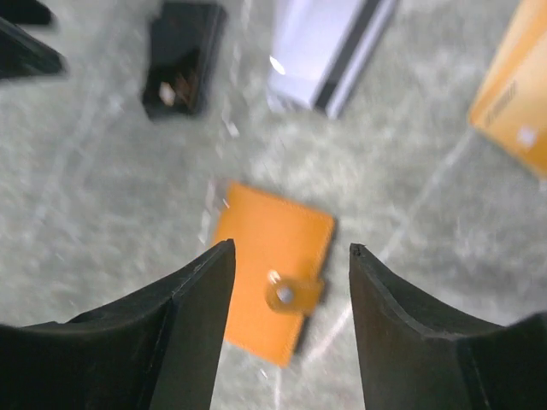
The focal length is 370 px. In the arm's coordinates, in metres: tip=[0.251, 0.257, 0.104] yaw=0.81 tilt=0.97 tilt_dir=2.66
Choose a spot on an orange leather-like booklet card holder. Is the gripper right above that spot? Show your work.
Orange leather-like booklet card holder: pixel (280, 231)
Going straight down, the gripper lands at: (354, 238)
Offset right in the picture ~ -0.047 m
Offset up in the picture ~ 0.005 m
Picture right, in the arm's axes = (cos(yaw), sin(yaw)) = (cos(0.81), sin(0.81)) = (0.689, 0.724)
Picture up, in the arm's axes = (-sin(yaw), cos(yaw)) = (-0.724, 0.689)
Move = offset right * picture right + offset up * picture up = -0.047 * (0.689, 0.724) + 0.005 * (-0.724, 0.689) = (-0.036, -0.031) m
New position = tip + move = (0.251, 0.257) + (-0.036, -0.031) = (0.215, 0.226) m
Length of the move = sqrt((-0.036)**2 + (-0.031)**2) = 0.048 m
Lined up (within 0.02 m)? 0.048 >= 0.02, so no
